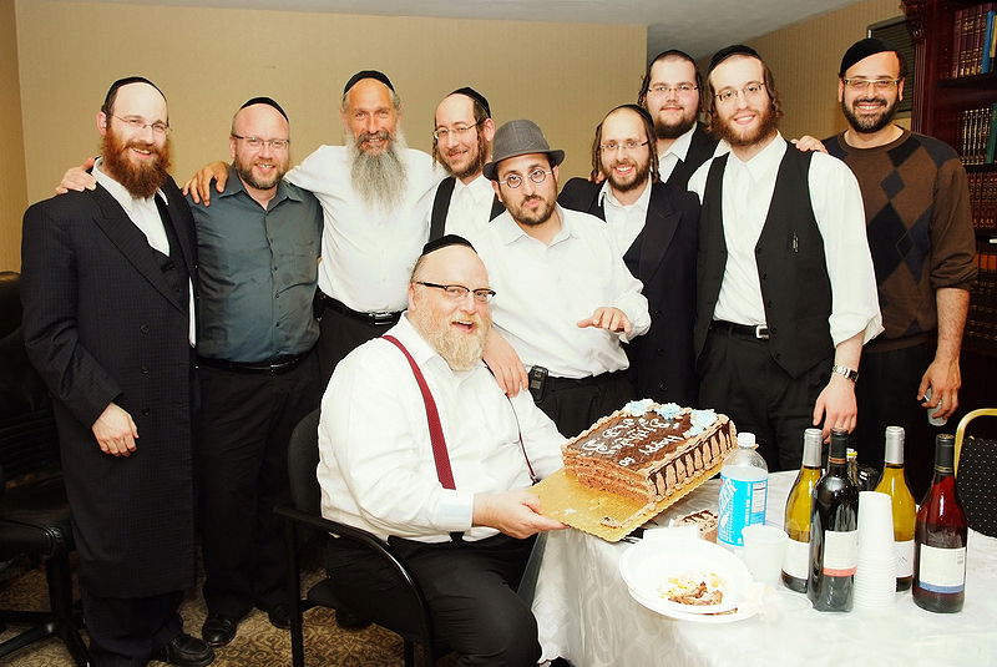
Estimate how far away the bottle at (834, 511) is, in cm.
143.8
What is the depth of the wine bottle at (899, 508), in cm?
152.2
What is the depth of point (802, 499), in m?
1.475
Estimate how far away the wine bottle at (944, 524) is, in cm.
143.6
